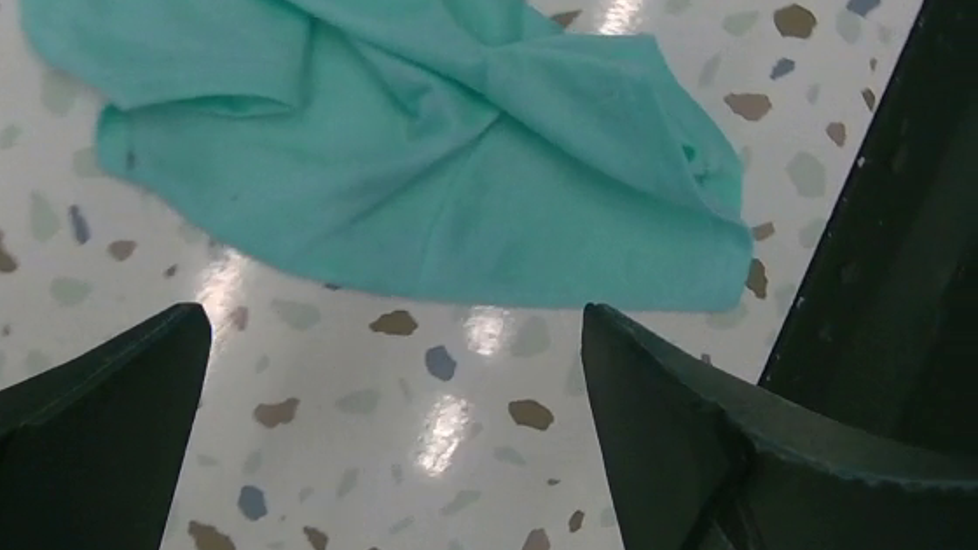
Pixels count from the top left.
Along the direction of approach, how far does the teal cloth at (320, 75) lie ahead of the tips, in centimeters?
Approximately 14.5 cm.
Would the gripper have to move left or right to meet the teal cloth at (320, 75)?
Confirmed: left.
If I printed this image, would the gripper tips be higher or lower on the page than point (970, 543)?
The gripper tips are higher in the image.
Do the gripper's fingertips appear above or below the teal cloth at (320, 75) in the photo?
In the photo, the gripper's fingertips are below the teal cloth at (320, 75).
